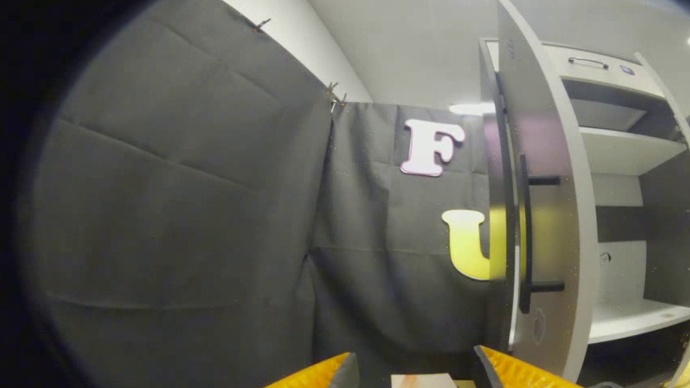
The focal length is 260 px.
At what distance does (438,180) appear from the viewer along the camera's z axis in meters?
1.06

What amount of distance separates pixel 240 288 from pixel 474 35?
2.54 metres

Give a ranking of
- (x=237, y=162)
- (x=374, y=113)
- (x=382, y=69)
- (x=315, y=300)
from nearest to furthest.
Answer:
(x=237, y=162) < (x=315, y=300) < (x=374, y=113) < (x=382, y=69)

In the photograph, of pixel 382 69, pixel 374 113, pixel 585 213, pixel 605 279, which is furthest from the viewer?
pixel 382 69

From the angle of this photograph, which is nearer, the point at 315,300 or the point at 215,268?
the point at 215,268

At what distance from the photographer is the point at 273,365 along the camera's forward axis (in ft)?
2.18

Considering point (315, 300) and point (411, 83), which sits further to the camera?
point (411, 83)

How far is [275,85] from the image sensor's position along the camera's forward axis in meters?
0.92

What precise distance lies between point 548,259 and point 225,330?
0.77 m

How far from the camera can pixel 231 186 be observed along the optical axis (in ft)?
2.35

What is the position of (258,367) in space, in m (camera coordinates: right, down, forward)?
(-0.324, 0.598, 0.616)

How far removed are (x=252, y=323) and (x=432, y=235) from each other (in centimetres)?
74.3

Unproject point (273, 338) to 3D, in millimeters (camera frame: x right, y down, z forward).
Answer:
(-271, 526, 715)

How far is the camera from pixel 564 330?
0.12 m

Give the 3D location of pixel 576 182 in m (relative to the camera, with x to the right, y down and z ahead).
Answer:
(0.169, -0.017, 0.135)

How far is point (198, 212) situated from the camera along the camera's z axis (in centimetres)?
60.9

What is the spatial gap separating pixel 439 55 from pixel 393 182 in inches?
74.67

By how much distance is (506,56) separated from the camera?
0.33m

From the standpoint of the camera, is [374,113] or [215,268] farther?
[374,113]

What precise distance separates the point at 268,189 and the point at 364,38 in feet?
6.87

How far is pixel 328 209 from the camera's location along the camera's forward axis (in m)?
1.05

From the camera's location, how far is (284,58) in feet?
3.13

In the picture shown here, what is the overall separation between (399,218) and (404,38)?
203.3cm
